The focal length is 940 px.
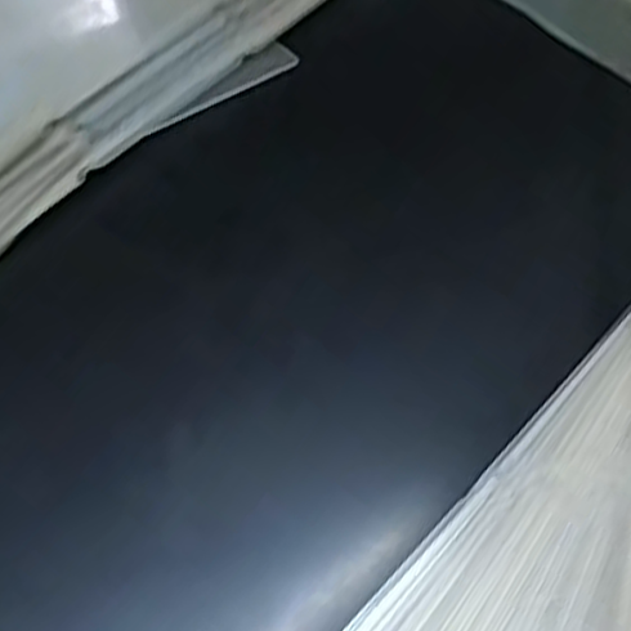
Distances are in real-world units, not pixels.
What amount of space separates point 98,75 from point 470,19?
0.179m

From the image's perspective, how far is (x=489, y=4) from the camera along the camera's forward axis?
0.448 m

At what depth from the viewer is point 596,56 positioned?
416 mm

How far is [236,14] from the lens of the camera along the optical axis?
0.404 m

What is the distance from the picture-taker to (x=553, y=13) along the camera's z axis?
439 millimetres

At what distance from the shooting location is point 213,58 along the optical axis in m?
0.401

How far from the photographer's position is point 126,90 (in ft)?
1.243

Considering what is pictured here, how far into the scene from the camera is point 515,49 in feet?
1.412

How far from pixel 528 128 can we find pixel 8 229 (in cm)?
22.7

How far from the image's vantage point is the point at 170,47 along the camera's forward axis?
1.290 feet

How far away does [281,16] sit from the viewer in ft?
1.378

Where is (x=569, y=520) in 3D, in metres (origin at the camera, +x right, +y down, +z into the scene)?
(0.071, 0.057, 0.254)

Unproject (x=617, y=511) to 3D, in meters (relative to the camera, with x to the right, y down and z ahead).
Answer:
(0.084, 0.055, 0.253)

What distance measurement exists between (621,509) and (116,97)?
0.804 feet

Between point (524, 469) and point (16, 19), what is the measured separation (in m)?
0.266

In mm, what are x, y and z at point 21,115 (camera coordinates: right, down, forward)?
(-105, -72, 355)
